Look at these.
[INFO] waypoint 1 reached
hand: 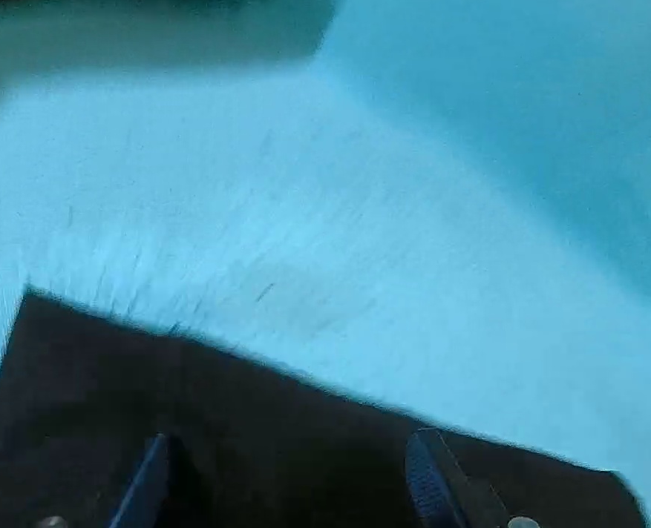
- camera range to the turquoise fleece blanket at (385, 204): 35.6 centimeters
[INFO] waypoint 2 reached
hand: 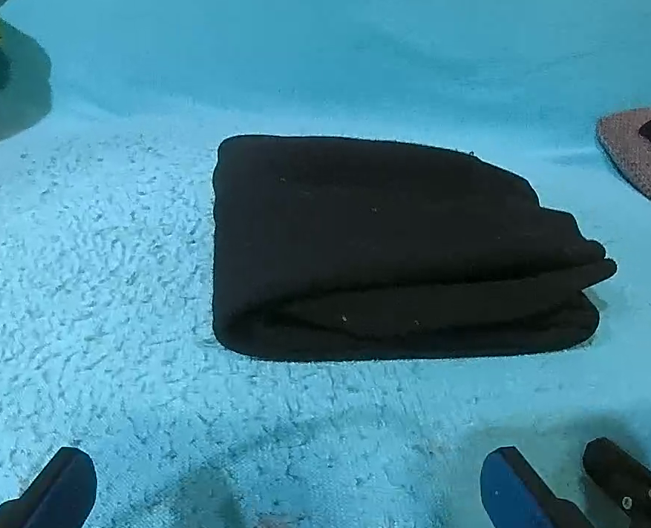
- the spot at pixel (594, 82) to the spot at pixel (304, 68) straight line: 45.1 centimeters
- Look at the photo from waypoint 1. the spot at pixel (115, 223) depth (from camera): 21.2 centimeters
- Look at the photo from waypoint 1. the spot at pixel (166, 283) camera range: 20.2 centimeters
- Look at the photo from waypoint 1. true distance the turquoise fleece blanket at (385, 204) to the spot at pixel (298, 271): 13.5 centimeters
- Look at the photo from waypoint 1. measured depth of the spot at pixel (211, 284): 21.3 centimeters
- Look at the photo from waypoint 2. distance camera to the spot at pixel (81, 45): 52.2 centimeters
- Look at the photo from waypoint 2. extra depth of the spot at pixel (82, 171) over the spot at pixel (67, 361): 19.4 centimeters
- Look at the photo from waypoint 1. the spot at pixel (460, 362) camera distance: 25.5 centimeters
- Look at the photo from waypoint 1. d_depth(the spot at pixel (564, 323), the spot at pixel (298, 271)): 12.6 centimeters
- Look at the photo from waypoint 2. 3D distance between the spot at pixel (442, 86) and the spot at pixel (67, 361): 58.0 centimeters
